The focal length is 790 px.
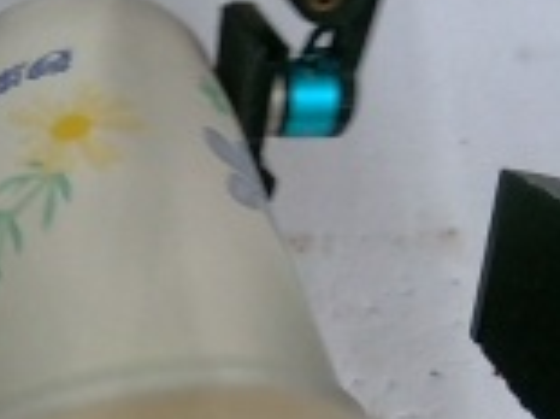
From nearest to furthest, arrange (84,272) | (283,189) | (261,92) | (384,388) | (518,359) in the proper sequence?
(84,272), (518,359), (261,92), (384,388), (283,189)

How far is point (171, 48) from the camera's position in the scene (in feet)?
0.407

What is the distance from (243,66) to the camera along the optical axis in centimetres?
15.1

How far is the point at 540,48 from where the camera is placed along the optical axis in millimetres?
329

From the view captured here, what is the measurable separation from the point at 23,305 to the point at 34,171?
21 mm

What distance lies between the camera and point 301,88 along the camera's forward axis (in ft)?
0.499

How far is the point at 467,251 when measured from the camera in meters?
0.287

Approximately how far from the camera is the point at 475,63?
321 millimetres

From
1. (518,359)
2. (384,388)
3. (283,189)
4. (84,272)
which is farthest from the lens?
(283,189)

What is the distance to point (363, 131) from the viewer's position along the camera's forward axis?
0.300 meters

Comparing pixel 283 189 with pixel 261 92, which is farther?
pixel 283 189

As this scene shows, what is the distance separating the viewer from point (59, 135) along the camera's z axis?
3.81 inches

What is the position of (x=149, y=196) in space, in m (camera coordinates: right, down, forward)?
(-0.016, -0.002, 0.098)

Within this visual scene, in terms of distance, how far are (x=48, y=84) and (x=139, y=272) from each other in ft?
0.116

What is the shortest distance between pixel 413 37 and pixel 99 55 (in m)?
0.229

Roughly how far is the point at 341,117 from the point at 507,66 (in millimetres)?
184

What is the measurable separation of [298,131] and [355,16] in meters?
0.024

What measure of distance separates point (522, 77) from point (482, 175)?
0.046m

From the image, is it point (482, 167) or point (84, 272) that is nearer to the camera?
point (84, 272)

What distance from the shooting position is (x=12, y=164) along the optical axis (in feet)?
0.312

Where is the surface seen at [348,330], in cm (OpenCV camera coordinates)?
(2.1, 4.0, 26.7)

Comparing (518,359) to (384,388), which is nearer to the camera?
(518,359)

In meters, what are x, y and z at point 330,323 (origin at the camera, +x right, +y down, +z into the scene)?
(0.016, 0.038, 0.267)
